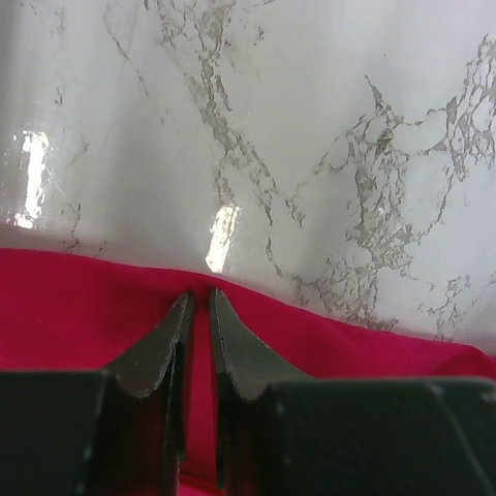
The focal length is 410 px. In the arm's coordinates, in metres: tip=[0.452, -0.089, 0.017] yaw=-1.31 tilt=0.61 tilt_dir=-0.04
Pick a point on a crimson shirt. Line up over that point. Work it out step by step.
Crimson shirt: pixel (2, 310)
Where the gripper would land: (199, 300)
Offset right in the picture: about -0.067 m
Offset up in the picture: about 0.004 m
Picture right, in the arm's axes = (cos(yaw), sin(yaw)) = (cos(-1.31), sin(-1.31)) = (0.258, -0.966)
Picture up, in the arm's axes = (-sin(yaw), cos(yaw)) = (0.966, 0.258)
Move = offset right * picture right + offset up * picture up = -0.067 * (0.258, -0.966) + 0.004 * (0.966, 0.258) = (-0.013, 0.066) m
Goal = tip + move = (0.452, -0.089) + (-0.013, 0.066) = (0.439, -0.023) m
Distance to move = sqrt((-0.013)^2 + 0.066^2) = 0.067 m
Lined up before moving (within 0.02 m)? 0.067 >= 0.02, so no
